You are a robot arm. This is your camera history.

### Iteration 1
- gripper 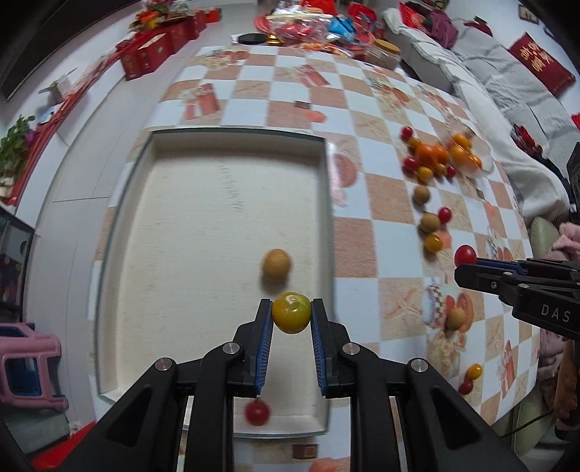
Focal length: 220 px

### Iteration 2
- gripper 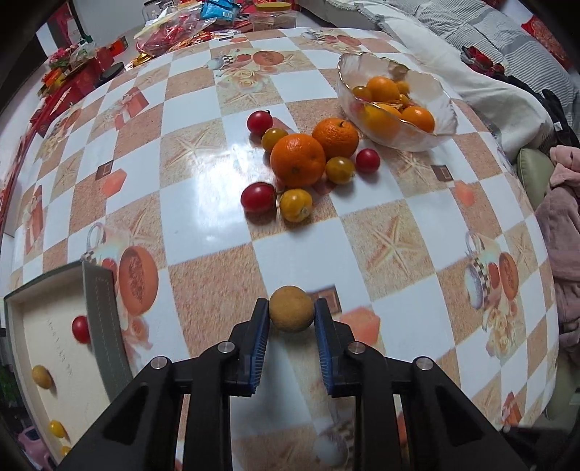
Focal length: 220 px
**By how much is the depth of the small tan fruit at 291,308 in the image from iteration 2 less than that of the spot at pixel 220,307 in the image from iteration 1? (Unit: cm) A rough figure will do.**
8 cm


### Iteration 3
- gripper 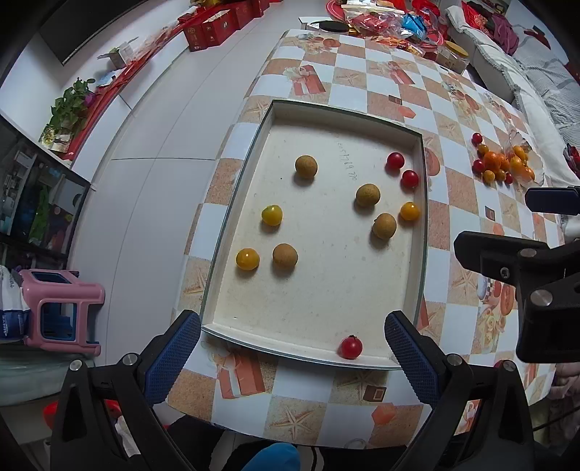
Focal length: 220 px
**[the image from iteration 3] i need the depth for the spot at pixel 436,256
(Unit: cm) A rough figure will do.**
24 cm

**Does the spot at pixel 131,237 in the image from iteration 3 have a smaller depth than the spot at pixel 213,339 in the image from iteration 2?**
no

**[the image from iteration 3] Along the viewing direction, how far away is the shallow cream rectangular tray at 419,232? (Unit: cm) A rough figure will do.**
22 cm

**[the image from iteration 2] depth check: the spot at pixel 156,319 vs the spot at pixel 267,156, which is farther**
the spot at pixel 267,156

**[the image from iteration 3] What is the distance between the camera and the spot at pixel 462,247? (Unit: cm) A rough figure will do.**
9 cm

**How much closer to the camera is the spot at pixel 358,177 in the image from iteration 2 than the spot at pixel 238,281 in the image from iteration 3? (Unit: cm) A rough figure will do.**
6 cm

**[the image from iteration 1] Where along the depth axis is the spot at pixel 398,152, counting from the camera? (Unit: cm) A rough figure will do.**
29 cm

